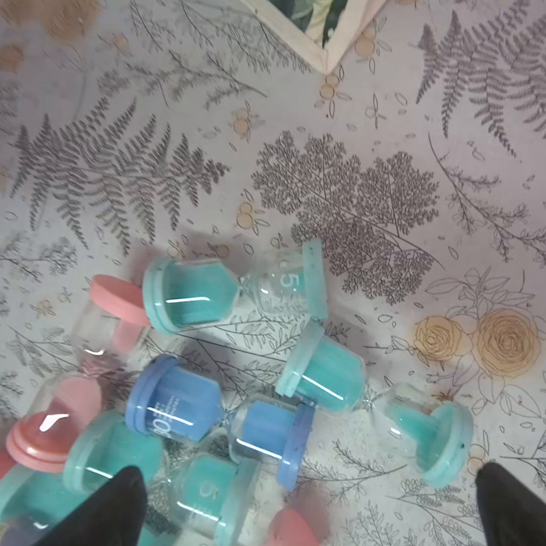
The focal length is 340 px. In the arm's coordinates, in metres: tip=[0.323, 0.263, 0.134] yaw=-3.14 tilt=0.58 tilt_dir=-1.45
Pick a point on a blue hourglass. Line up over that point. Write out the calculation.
Blue hourglass: at (219, 413)
Spot straight below the gripper: (322, 414)
Error right in the picture ≈ -0.062 m
Error up in the picture ≈ -0.003 m
Picture right, in the arm's axes = (cos(yaw), sin(yaw)) = (cos(-3.14), sin(-3.14)) = (-1.000, -0.002)
Picture up, in the arm's axes = (-sin(yaw), cos(yaw)) = (0.002, -1.000)
Move = error right × picture right + error up × picture up = -0.062 × (-1.000, -0.002) + (-0.003) × (0.002, -1.000) = (0.062, 0.003) m
Goal = tip + move = (0.323, 0.263) + (0.062, 0.003) = (0.385, 0.266) m
Length of the move = √(0.062² + 0.003²) = 0.062 m
Lined up before the move (within 0.02 m)? 0.062 ≥ 0.02, so no
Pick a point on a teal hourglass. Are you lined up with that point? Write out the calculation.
Teal hourglass: at (328, 375)
Spot straight below the gripper: (322, 414)
Error right in the picture ≈ 0.003 m
Error up in the picture ≈ 0.020 m
Picture right, in the arm's axes = (cos(yaw), sin(yaw)) = (cos(-3.14), sin(-3.14)) = (-1.000, -0.002)
Picture up, in the arm's axes = (-sin(yaw), cos(yaw)) = (0.002, -1.000)
Move = error right × picture right + error up × picture up = 0.003 × (-1.000, -0.002) + 0.020 × (0.002, -1.000) = (-0.003, -0.020) m
Goal = tip + move = (0.323, 0.263) + (-0.003, -0.020) = (0.320, 0.243) m
Length of the move = √((-0.003)² + (-0.020)²) = 0.02022 m
Lined up (within 0.02 m)? 0.02022 ≥ 0.02, so no
